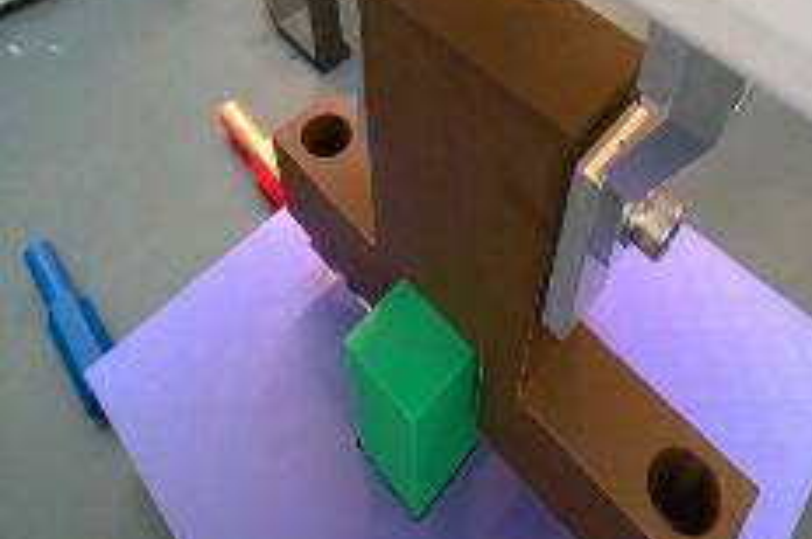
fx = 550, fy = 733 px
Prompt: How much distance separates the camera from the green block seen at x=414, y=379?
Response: It's about 15.7cm away.

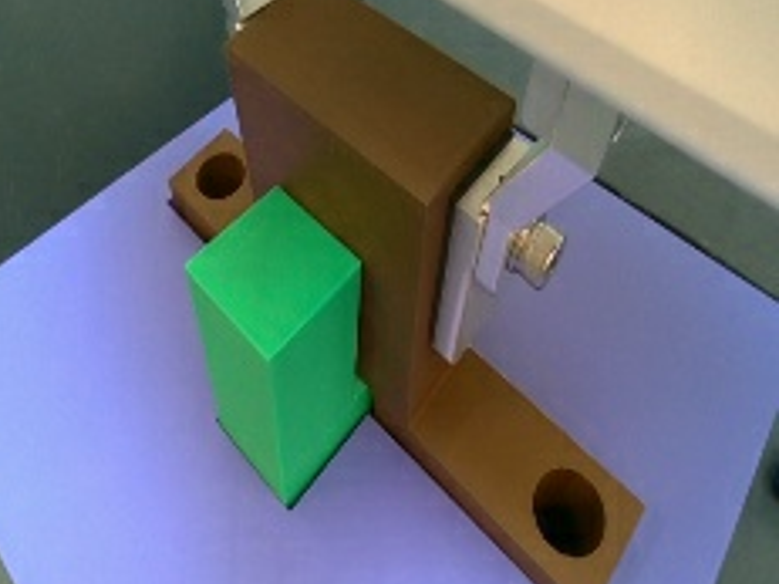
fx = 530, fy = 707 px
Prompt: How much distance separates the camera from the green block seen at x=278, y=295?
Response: It's about 12.1cm away.

